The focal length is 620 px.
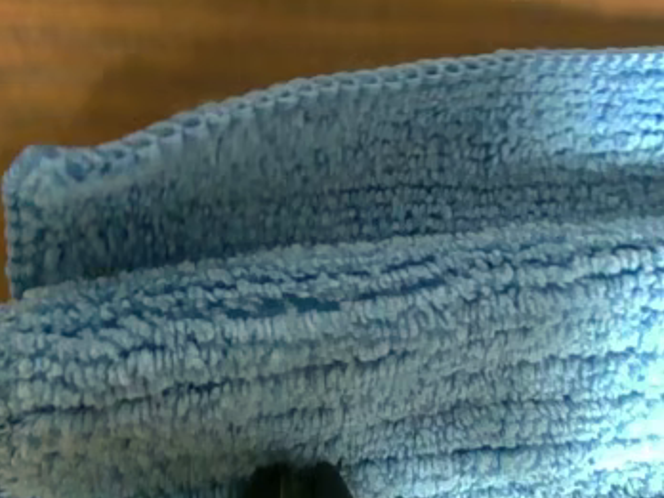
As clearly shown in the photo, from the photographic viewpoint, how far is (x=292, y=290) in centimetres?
8.4

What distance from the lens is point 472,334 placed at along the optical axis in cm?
8.9

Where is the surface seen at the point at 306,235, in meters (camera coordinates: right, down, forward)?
(-0.004, -0.002, 0.092)

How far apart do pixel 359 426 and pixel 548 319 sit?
0.104 ft

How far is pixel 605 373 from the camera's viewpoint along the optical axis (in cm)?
9.6

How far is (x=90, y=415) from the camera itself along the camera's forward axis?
0.080m

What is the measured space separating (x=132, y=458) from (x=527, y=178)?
0.072m

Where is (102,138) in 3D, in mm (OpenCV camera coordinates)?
(-32, -16, 86)

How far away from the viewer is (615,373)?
9.6 centimetres

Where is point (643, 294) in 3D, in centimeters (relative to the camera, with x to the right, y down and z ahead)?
(4.6, 0.7, 9.5)

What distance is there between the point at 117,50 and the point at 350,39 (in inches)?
1.32

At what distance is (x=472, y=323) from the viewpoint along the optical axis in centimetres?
8.9

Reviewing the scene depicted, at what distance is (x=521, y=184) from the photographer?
98 mm

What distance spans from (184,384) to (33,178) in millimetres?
34

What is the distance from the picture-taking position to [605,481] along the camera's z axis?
0.329 feet

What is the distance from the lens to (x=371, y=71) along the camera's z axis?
9.1cm

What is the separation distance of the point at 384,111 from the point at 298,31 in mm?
17
